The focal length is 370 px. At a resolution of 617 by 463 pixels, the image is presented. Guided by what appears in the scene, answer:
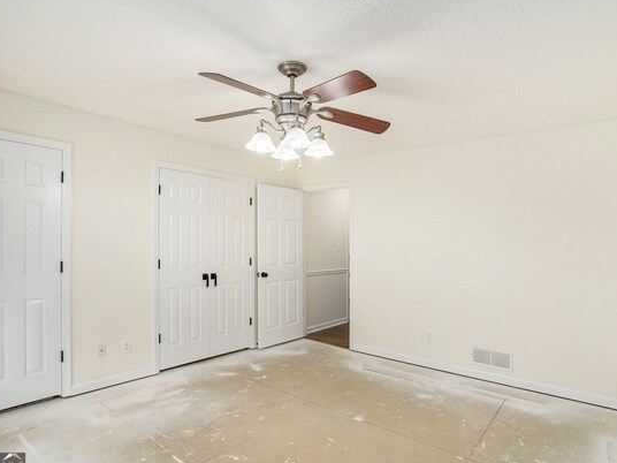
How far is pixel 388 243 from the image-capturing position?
4415 millimetres

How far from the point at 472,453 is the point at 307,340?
2.94 meters

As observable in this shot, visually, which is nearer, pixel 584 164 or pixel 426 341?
pixel 584 164

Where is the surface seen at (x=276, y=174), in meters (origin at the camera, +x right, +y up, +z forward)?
(-0.42, 0.76, 5.03)

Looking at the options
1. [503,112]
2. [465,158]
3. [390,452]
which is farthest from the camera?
[465,158]

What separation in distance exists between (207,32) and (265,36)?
11.8 inches

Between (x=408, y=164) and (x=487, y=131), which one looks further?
(x=408, y=164)

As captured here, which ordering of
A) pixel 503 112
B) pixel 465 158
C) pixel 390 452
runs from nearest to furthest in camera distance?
pixel 390 452 → pixel 503 112 → pixel 465 158

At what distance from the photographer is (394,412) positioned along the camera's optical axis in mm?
2922

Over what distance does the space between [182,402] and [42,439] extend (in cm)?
93

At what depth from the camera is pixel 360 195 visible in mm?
4663

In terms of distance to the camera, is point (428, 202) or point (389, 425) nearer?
point (389, 425)

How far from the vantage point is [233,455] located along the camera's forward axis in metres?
2.34

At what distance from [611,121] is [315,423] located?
11.2ft

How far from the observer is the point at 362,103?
287 centimetres

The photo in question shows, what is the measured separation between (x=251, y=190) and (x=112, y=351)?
7.43 feet

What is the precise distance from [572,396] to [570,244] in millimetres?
1318

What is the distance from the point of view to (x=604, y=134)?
307 centimetres

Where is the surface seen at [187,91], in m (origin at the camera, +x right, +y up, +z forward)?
(-0.88, 1.02, 2.76)

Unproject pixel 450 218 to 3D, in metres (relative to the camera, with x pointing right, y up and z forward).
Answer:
(1.52, 0.14, 3.93)

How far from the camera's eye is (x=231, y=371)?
3864mm

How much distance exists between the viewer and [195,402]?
311 cm

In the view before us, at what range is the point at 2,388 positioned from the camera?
2.90 m
